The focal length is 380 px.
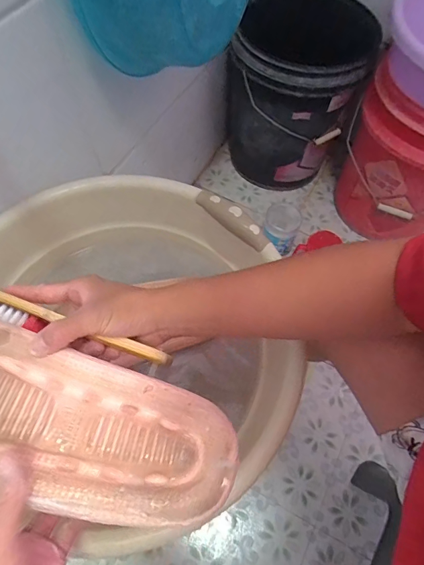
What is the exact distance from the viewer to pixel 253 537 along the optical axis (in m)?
0.69

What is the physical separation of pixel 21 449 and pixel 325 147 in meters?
0.92

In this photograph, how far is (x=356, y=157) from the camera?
87.8 cm

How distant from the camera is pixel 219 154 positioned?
1176mm

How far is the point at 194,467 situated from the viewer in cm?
27.5

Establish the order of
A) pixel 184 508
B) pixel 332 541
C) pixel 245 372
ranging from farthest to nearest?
pixel 332 541 > pixel 245 372 > pixel 184 508

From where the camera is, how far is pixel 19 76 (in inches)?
22.03

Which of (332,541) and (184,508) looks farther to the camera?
(332,541)

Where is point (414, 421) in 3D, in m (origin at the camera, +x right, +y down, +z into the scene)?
(0.200, 0.137, 0.372)

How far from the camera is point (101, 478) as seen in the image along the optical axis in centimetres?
26.6

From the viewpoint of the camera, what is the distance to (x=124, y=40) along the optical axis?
1.527 feet

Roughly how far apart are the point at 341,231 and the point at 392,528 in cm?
70.0

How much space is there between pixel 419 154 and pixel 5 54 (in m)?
0.73

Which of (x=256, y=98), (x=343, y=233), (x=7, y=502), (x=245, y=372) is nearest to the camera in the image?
(x=7, y=502)

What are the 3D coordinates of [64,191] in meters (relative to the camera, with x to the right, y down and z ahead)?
(-0.195, -0.120, 0.497)

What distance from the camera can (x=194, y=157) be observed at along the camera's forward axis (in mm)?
970

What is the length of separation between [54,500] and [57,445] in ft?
0.11

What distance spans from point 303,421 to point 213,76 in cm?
78.1

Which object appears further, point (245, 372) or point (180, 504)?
point (245, 372)

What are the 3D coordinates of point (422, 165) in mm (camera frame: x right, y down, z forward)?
(418, -232, 745)

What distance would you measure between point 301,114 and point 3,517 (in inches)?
34.20

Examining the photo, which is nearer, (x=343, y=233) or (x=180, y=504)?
(x=180, y=504)

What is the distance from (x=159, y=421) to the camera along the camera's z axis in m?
0.29
